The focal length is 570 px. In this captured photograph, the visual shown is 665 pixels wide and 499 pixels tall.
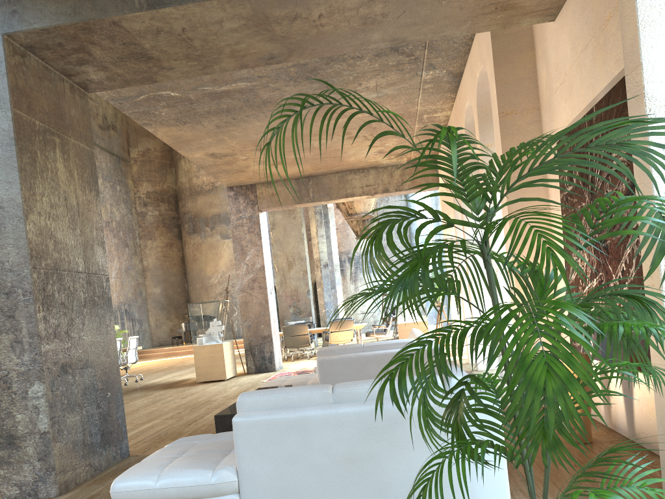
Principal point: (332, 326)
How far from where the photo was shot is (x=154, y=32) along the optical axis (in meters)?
4.15

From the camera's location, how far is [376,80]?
6.98 m

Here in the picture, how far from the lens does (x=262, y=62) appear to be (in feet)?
15.8

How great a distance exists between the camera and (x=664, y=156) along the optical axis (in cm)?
165

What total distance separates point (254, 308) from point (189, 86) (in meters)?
5.67

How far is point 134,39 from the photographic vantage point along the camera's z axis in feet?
13.9

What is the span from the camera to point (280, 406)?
119 inches

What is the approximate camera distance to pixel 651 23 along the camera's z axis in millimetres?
2439

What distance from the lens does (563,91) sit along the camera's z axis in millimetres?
4610

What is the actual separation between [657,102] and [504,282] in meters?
4.06

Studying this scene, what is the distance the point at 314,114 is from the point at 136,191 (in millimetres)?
26191

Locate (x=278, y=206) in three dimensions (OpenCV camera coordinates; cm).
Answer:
(-109, -244, 1156)

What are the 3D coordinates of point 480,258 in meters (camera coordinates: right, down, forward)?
(2.18, -1.00, 8.42)

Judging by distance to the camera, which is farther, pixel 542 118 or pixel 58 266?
pixel 542 118

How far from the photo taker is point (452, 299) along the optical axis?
11331mm

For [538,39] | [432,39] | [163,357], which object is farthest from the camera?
[163,357]

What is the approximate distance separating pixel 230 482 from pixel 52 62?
3.63 meters

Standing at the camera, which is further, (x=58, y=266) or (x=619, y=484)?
(x=58, y=266)

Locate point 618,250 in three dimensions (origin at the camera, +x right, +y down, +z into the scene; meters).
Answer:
(1.83, -0.49, 3.65)

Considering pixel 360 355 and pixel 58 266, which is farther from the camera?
pixel 360 355

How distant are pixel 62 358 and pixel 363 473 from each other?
104 inches

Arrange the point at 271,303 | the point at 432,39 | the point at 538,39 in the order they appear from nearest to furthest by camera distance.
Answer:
the point at 432,39
the point at 538,39
the point at 271,303

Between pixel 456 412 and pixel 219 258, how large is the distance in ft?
80.3
